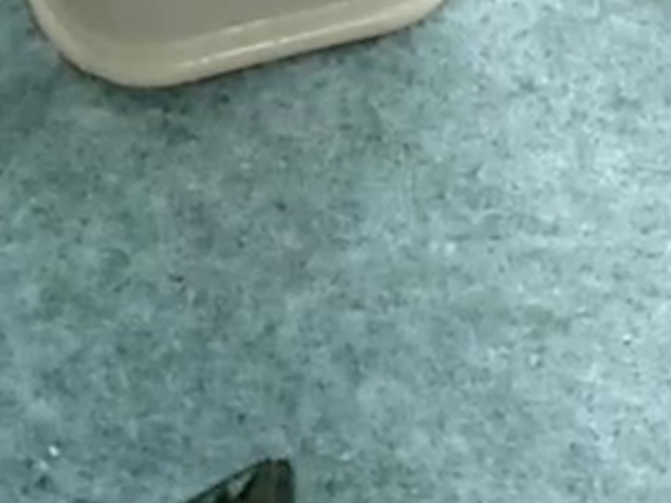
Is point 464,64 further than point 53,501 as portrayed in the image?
Yes

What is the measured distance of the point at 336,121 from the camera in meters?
0.175

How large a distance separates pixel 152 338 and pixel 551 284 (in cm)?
6.4

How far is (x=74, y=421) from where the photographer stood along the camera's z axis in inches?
6.09

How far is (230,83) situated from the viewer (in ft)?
0.575

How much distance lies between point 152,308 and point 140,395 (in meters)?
0.013

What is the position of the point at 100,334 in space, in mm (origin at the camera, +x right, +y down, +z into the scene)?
(-35, 12, 159)

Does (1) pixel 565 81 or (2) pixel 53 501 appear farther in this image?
(1) pixel 565 81

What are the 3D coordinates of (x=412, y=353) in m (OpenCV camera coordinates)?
(0.012, 0.016, 0.164)

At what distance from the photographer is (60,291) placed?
0.527ft

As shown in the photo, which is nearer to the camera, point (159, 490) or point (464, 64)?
point (159, 490)

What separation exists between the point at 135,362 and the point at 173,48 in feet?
0.160

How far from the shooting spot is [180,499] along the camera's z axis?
0.152 m

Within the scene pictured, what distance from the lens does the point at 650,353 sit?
16.9 centimetres

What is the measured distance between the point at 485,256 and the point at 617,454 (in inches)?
1.47

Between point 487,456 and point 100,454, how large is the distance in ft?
0.189

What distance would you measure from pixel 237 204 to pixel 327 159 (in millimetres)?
17

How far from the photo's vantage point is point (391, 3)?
176 mm

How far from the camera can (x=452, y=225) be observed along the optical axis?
172 mm

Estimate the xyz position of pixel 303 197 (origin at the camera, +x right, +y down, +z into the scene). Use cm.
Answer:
(-0.5, -0.9, 17.0)

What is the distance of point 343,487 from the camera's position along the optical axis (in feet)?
0.513
